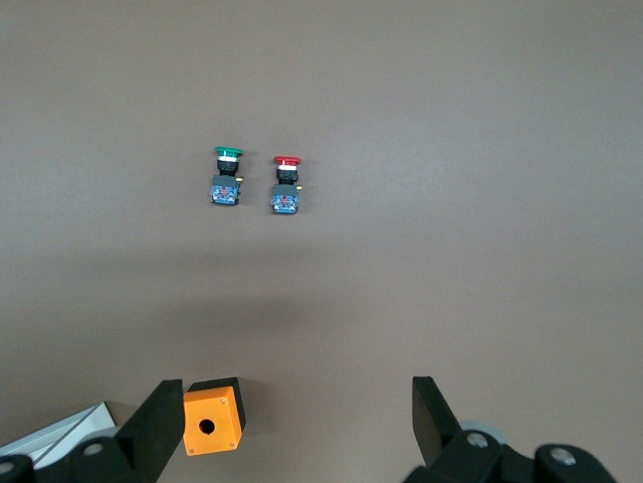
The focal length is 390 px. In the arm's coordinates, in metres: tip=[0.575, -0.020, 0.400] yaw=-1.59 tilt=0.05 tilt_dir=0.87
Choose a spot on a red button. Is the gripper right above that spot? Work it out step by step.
Red button: at (285, 184)
Spot straight below the gripper: (325, 260)
Gap right in the image: about -0.053 m
Gap up in the image: about 0.109 m
Image right, in the arm's axes = (cos(yaw), sin(yaw)) = (cos(-1.59), sin(-1.59)) = (-0.019, -1.000)
Image up, in the arm's axes = (-sin(yaw), cos(yaw)) = (1.000, -0.019)
Move = gap right * image right + gap up * image up = -0.053 * (-0.019, -1.000) + 0.109 * (1.000, -0.019) = (0.110, 0.051) m
New position = tip + move = (0.575, -0.020) + (0.110, 0.051) = (0.685, 0.031) m
Distance to move = sqrt(0.110^2 + 0.051^2) = 0.121 m
Lined up (within 0.02 m)? 0.121 >= 0.02, so no
